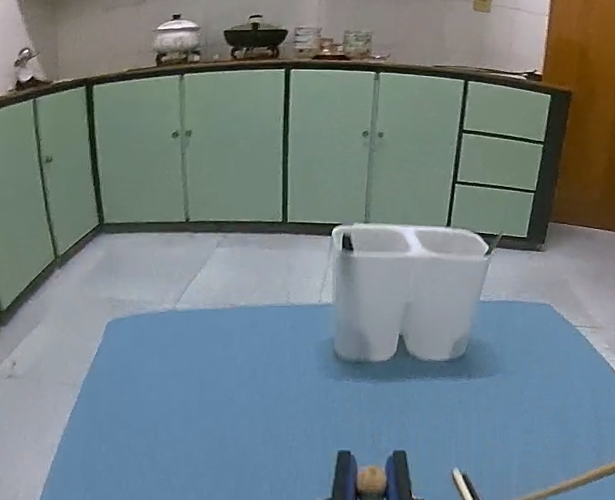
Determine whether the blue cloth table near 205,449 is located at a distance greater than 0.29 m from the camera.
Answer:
yep
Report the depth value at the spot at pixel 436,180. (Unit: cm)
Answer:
210.6 cm
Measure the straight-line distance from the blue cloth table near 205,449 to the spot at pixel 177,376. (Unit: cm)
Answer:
10.8 cm
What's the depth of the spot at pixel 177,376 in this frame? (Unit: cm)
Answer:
46.9 cm
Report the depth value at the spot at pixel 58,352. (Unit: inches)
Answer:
55.2 in
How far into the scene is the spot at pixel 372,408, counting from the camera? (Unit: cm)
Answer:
42.3 cm
